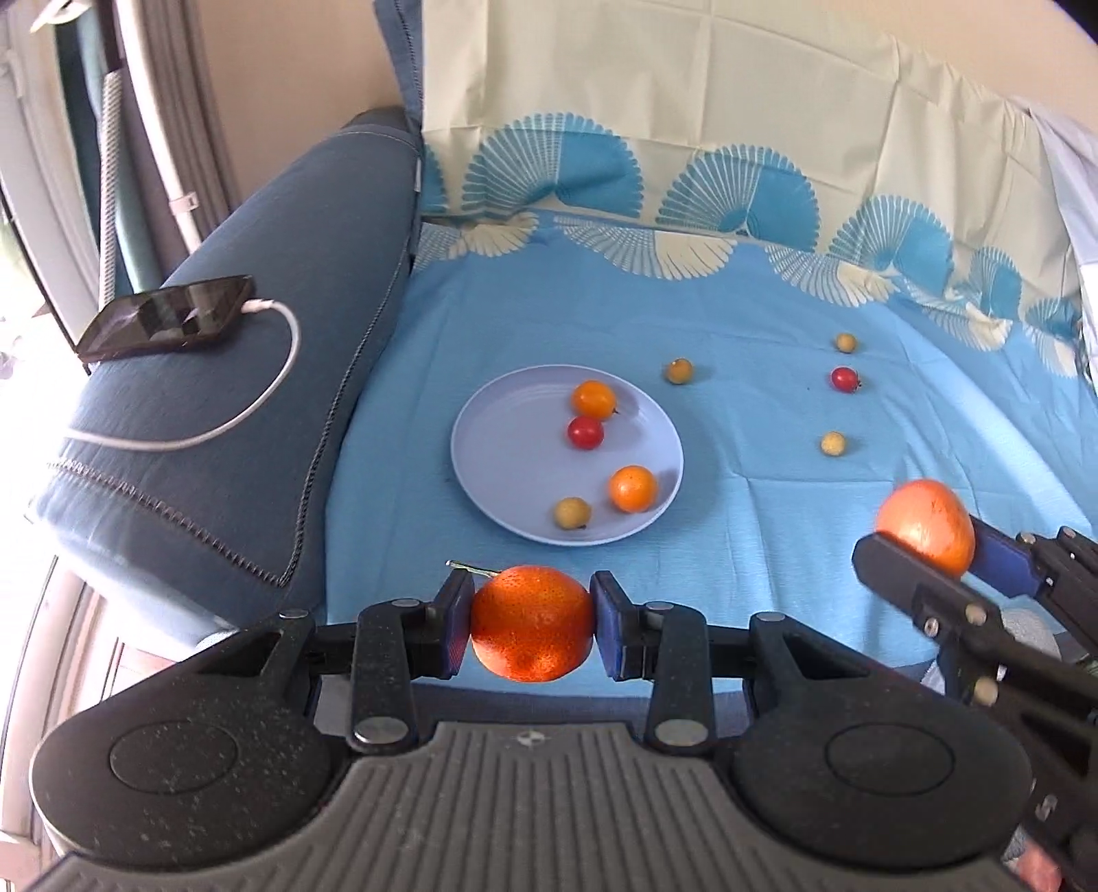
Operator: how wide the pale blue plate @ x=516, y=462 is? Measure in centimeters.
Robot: In reality, the pale blue plate @ x=516, y=462 is 19.3cm wide.
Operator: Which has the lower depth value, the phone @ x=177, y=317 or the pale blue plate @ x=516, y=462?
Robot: Of the phone @ x=177, y=317 and the pale blue plate @ x=516, y=462, nearest the camera position is the phone.
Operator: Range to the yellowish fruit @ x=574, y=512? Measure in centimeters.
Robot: From the viewpoint of this photo, the yellowish fruit @ x=574, y=512 is 38.3cm away.
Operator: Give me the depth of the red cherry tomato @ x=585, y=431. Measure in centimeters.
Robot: Relative to the camera, the red cherry tomato @ x=585, y=431 sits at a depth of 43.0cm.
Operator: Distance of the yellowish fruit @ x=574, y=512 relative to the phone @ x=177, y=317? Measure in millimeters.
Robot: Taking depth into account, the phone @ x=177, y=317 and the yellowish fruit @ x=574, y=512 are 334mm apart.
